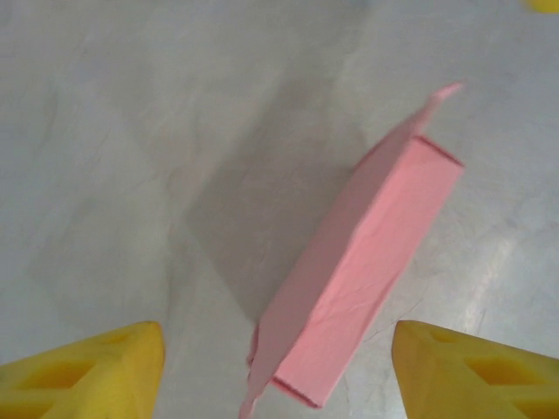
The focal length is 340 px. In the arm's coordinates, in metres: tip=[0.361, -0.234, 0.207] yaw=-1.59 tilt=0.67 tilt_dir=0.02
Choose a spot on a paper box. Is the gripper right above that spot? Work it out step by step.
Paper box: pixel (306, 322)
Spot straight below the gripper: (283, 303)
Offset right in the picture ≈ 0.010 m
Offset up in the picture ≈ -0.001 m
Picture right, in the arm's axes = (cos(yaw), sin(yaw)) = (cos(-1.59), sin(-1.59)) = (-0.019, -1.000)
Picture up, in the arm's axes = (-sin(yaw), cos(yaw)) = (1.000, -0.019)
Move = offset right × picture right + offset up × picture up = 0.010 × (-0.019, -1.000) + (-0.001) × (1.000, -0.019) = (-0.001, -0.010) m
Goal = tip + move = (0.361, -0.234) + (-0.001, -0.010) = (0.360, -0.244) m
Distance to move = √((-0.001)² + (-0.010)²) = 0.010 m
Lined up (within 0.02 m)? 0.010 < 0.02, so yes
